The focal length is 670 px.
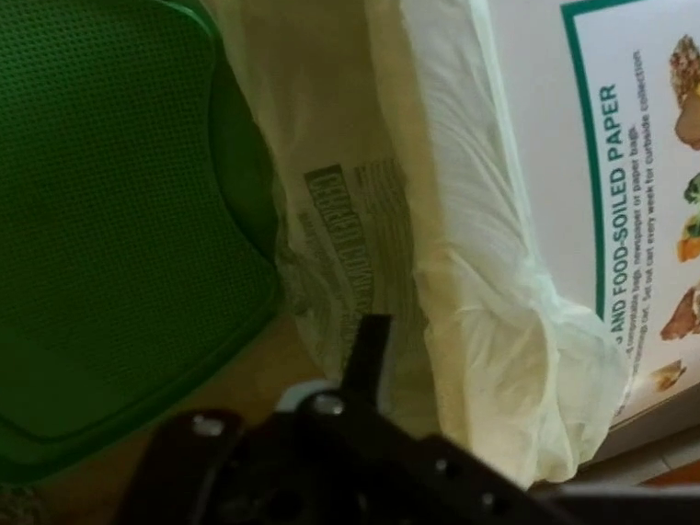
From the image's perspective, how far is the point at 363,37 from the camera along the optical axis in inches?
12.25

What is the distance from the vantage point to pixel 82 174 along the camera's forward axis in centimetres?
34.7

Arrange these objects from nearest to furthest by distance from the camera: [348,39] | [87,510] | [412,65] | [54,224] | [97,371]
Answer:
[412,65] < [348,39] < [54,224] < [97,371] < [87,510]

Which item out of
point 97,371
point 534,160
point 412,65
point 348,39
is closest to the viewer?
point 412,65

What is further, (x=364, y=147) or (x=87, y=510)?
(x=87, y=510)

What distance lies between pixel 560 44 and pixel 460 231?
66mm

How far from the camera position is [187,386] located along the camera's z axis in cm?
40.0

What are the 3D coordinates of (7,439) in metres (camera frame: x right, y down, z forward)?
(-0.177, 0.093, 0.384)

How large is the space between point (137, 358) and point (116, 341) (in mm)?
15

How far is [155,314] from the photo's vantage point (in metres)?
0.382

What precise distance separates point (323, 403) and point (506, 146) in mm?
96

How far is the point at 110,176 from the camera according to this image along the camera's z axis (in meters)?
0.350

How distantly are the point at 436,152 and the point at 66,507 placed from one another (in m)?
0.395

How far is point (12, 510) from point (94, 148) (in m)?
0.230

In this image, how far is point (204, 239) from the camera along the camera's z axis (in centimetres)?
37.0

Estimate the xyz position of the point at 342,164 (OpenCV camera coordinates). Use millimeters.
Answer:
(-3, -49, 338)

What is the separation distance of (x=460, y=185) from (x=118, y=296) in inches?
9.78

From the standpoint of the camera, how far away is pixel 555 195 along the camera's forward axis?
0.204m

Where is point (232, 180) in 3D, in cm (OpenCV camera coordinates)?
(-5.9, -4.2, 36.1)

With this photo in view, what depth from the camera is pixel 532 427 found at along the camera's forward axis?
21.4 cm

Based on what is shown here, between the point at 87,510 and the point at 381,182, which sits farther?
the point at 87,510

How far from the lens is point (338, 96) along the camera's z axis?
0.324 meters
